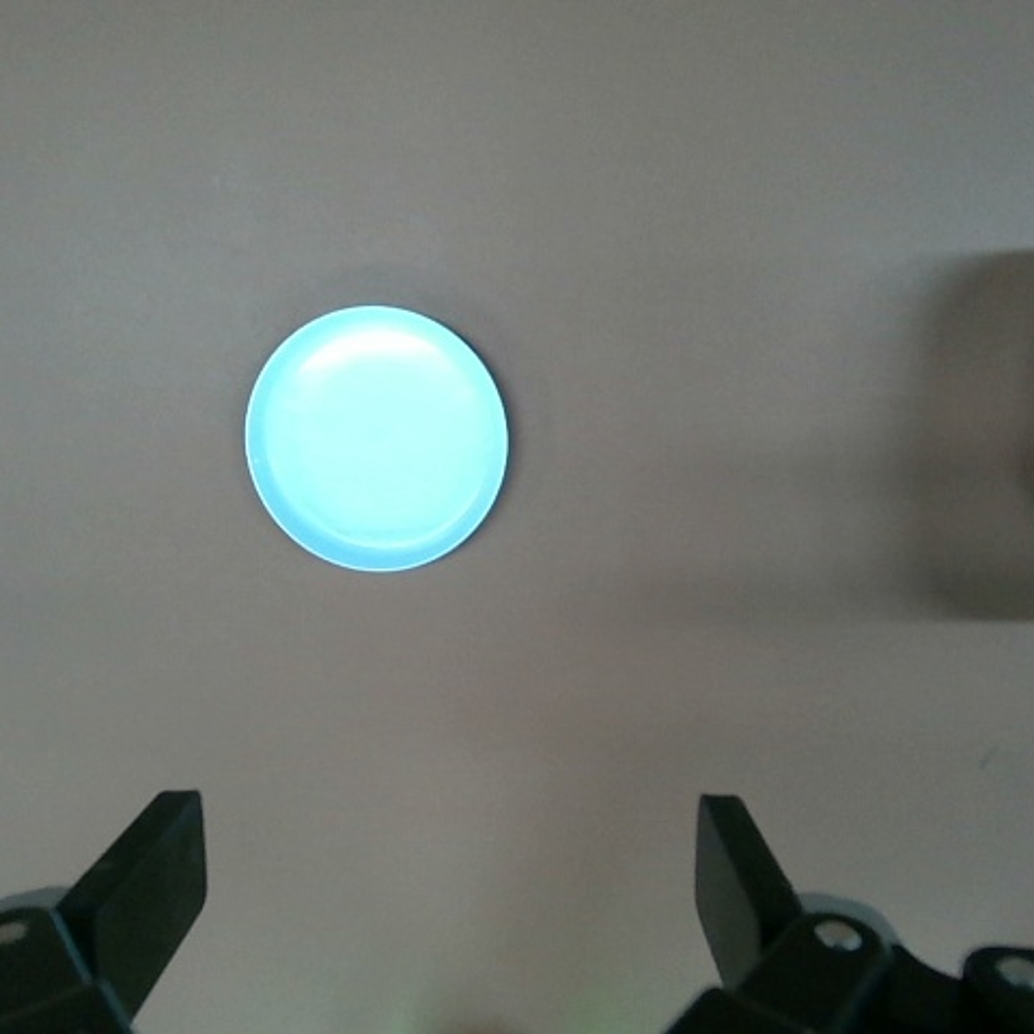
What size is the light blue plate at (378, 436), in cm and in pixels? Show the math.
Real size ≈ 18.4 cm
Edges: (376, 306), (376, 569)
Apparent size = 569 − 306 = 263 px
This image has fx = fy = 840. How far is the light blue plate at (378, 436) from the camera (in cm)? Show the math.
Depth = focal length × real size ÷ apparent size = 840 × 18.4 ÷ 263 = 58.8 cm
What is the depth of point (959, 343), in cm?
56.5
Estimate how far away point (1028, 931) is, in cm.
64.6
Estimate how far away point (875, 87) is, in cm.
53.7
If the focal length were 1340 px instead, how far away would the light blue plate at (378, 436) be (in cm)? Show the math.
Depth = focal length × real size ÷ apparent size = 1340 × 18.4 ÷ 263 = 93.7 cm
